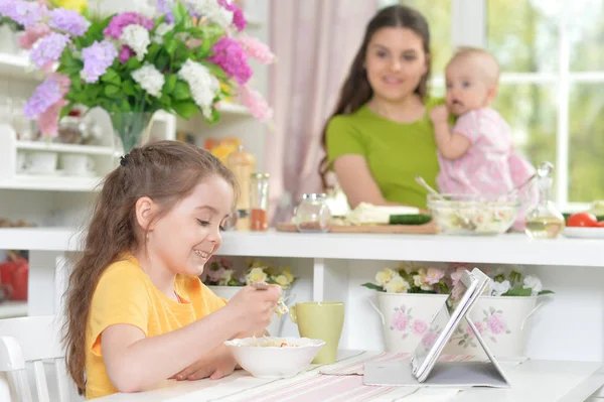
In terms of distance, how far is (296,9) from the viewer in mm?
4328

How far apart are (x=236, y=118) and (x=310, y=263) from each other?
2629 mm

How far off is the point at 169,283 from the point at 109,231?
0.13 meters

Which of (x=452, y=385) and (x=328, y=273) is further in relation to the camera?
(x=328, y=273)

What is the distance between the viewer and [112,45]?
212 cm

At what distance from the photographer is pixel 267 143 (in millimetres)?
4344

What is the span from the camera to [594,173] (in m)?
4.00

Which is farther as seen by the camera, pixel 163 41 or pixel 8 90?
pixel 8 90

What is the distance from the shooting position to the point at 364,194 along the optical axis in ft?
10.4

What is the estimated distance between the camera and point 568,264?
1719mm

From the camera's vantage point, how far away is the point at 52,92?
2217mm

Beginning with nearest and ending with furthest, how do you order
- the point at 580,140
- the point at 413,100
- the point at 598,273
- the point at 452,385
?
the point at 452,385 < the point at 598,273 < the point at 413,100 < the point at 580,140

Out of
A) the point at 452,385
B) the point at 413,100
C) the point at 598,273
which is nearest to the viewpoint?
the point at 452,385

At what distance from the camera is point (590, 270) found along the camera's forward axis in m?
1.87

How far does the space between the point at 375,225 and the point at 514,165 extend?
1274 millimetres

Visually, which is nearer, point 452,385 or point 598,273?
point 452,385

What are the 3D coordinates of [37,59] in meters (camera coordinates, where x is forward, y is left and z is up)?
(2.14, 0.61, 0.32)

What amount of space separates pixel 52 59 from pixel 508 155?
172cm

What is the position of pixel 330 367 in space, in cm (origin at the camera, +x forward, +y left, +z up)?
(152, -5, -27)

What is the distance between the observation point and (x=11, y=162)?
10.4ft

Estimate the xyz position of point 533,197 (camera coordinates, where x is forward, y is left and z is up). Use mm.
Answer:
(3143, -777, 10)

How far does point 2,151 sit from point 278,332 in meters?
1.55

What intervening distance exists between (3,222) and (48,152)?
11.7 inches
